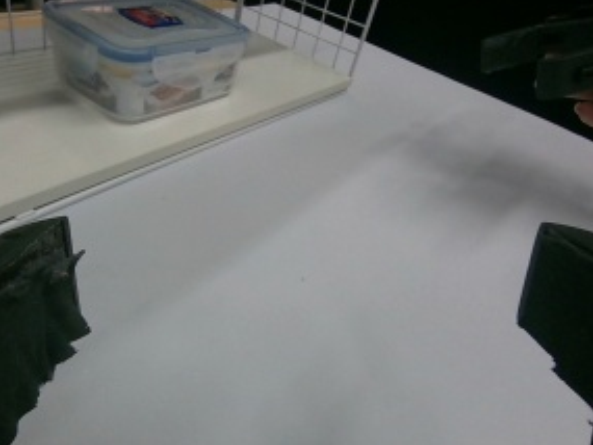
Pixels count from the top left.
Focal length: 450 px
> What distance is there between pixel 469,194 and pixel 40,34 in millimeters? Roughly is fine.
Roughly 376 mm
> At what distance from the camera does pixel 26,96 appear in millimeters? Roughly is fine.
Roughly 280 mm
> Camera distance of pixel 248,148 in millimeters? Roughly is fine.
Roughly 329 mm
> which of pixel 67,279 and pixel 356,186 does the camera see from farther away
Pixel 356,186
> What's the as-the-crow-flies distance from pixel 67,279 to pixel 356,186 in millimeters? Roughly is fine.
Roughly 265 mm
